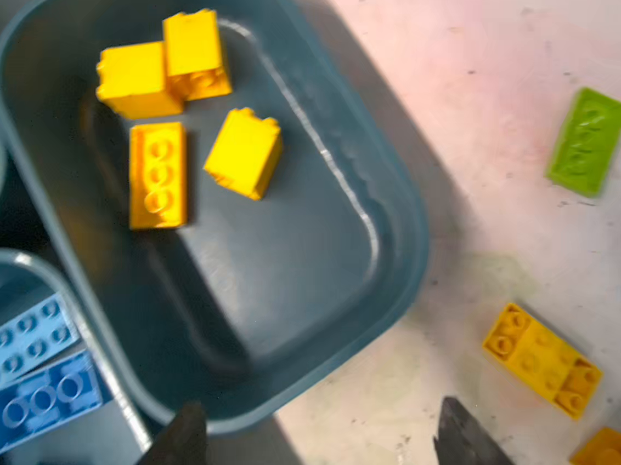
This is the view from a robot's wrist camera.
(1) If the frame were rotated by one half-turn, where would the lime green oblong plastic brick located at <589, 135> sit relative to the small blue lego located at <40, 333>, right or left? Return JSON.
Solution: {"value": "left"}
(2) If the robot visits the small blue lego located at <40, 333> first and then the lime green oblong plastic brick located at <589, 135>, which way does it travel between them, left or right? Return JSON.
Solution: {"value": "right"}
